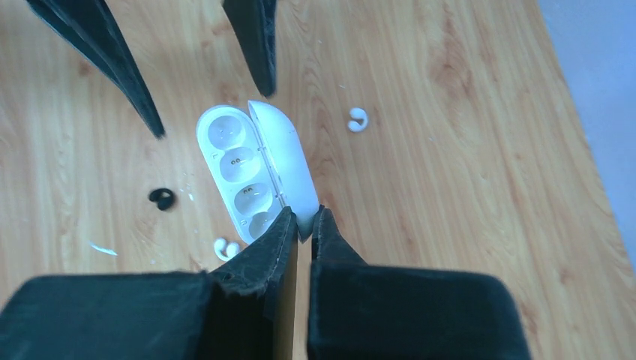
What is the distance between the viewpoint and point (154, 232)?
0.35m

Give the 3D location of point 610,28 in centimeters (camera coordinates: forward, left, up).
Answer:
(35.9, -33.3, 16.8)

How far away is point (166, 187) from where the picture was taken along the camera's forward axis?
1.177 feet

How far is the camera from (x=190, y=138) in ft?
1.21

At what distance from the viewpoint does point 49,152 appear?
355 mm

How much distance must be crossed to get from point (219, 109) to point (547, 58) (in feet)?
1.55

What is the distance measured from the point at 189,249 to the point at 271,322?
0.32 metres

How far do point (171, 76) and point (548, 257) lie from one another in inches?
19.58

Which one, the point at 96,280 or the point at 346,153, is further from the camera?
the point at 346,153

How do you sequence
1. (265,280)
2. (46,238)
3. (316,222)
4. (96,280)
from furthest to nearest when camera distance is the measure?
(46,238), (316,222), (265,280), (96,280)

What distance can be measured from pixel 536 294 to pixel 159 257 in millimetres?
430

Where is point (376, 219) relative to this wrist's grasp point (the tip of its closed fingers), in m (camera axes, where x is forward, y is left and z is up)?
(0.222, -0.077, -0.029)

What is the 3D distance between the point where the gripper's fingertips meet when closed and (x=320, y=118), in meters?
0.25

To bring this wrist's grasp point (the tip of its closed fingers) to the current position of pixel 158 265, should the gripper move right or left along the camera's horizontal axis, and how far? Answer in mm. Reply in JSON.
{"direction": "left", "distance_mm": 162}

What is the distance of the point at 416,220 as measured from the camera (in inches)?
14.75

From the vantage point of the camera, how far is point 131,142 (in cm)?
36.4

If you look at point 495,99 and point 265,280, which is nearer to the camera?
point 265,280

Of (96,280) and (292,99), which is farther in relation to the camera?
(292,99)

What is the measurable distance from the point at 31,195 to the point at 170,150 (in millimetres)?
154

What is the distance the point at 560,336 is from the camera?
365 millimetres

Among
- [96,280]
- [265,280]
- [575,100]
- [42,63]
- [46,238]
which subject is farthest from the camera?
[575,100]

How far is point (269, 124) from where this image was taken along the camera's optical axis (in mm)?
126

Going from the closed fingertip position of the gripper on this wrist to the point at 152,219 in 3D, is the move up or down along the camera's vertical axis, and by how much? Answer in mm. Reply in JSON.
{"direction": "down", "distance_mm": 27}

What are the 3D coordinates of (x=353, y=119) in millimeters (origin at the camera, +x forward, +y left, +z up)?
(387, -47, 70)

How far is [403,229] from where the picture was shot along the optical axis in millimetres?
372

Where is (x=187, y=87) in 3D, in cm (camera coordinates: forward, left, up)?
(38.0, 15.1, 10.8)

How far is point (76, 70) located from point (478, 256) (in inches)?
20.36
